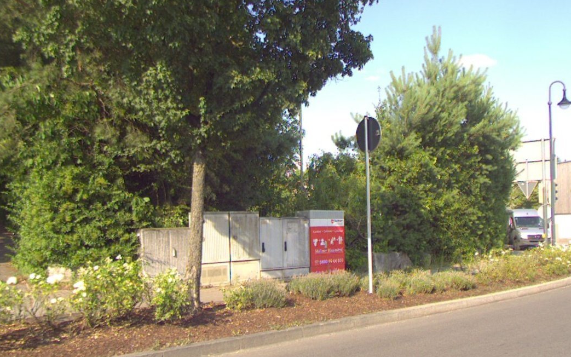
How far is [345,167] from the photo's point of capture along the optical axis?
58.8ft

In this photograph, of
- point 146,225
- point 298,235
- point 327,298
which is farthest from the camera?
point 298,235

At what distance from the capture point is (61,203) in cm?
922

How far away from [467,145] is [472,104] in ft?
11.1

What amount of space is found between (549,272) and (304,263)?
616cm

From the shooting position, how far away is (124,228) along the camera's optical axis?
10.3m

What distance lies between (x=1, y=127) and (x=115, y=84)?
11.4 feet

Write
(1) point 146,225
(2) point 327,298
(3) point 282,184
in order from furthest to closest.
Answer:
1. (3) point 282,184
2. (1) point 146,225
3. (2) point 327,298

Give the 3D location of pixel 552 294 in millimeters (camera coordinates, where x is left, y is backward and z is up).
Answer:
(-5315, -11075, -2241)

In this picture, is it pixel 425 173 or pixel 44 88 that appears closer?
pixel 44 88

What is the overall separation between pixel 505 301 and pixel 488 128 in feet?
30.6

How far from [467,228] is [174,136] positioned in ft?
45.8

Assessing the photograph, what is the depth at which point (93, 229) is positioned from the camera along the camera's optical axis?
30.6ft

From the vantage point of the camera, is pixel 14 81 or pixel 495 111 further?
pixel 495 111

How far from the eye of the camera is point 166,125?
688 centimetres

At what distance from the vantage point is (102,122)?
10807 millimetres

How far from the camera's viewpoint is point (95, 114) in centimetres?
949

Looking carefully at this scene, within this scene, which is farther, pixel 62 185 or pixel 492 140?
pixel 492 140

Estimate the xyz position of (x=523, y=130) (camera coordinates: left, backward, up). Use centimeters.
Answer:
(-892, -2116, 170)

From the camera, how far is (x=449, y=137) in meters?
17.0

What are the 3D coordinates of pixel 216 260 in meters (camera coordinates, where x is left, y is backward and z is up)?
(1.36, -10.58, -1.56)

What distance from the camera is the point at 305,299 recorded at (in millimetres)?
8628

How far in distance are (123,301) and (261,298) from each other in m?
1.97
